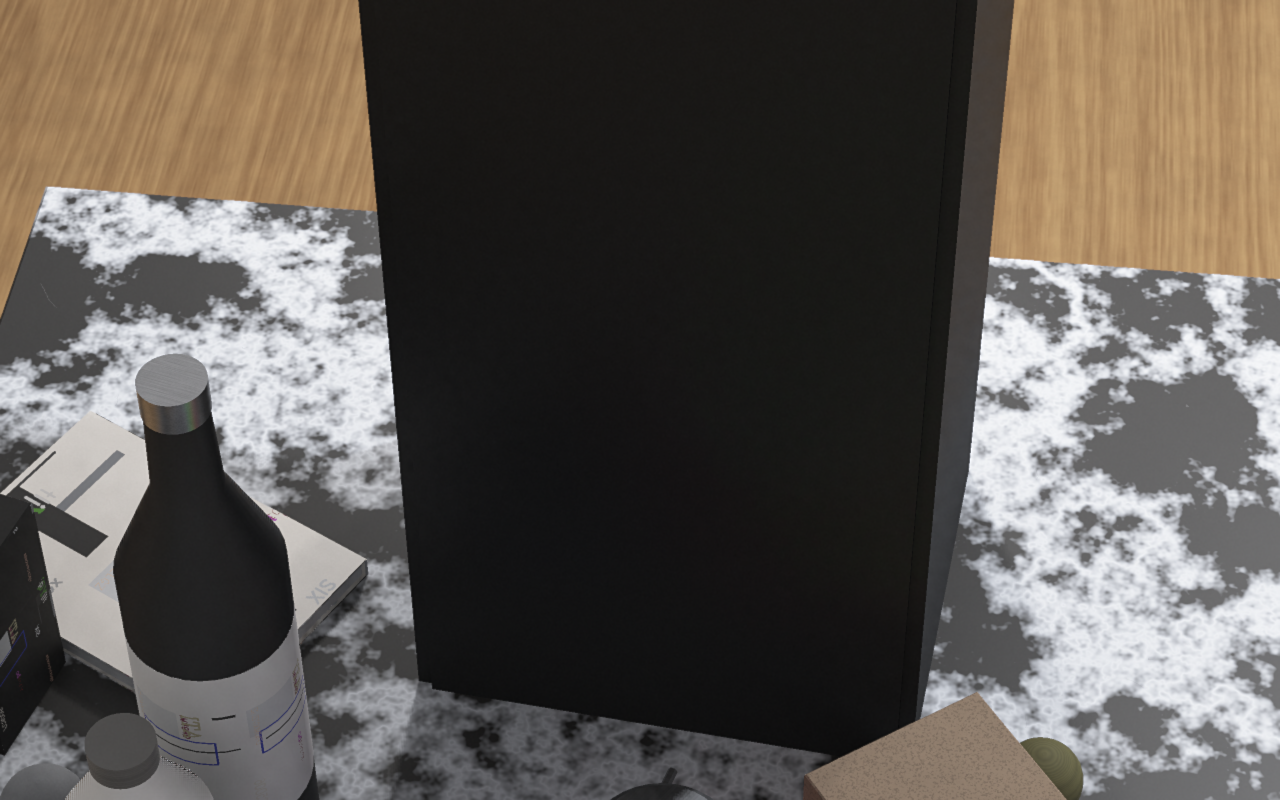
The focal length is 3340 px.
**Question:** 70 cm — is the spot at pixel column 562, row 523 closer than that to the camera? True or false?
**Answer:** false

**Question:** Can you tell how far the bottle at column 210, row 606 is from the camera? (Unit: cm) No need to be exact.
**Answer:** 143

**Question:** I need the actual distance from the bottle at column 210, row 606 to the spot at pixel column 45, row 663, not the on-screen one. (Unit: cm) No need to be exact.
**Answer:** 23

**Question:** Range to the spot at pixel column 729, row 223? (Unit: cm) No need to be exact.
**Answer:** 137

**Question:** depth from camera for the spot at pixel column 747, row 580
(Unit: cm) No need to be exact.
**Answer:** 153

